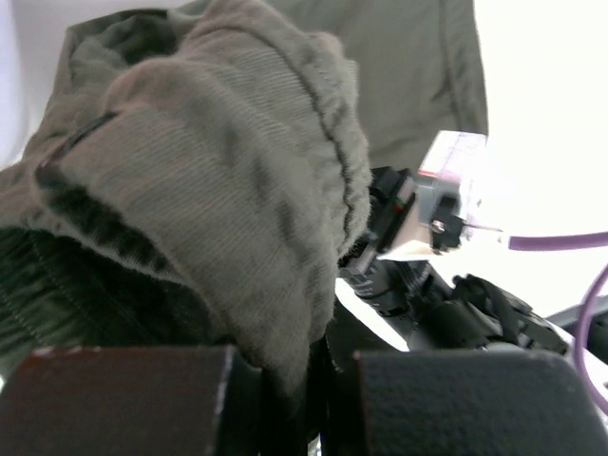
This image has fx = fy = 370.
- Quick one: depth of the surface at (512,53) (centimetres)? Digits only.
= 33.8
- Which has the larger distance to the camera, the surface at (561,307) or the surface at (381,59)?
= surface at (561,307)
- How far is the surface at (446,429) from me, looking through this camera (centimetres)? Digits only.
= 2.7
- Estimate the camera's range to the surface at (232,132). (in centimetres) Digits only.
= 7.1
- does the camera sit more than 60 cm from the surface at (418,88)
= No
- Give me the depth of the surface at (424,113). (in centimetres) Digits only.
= 32.4
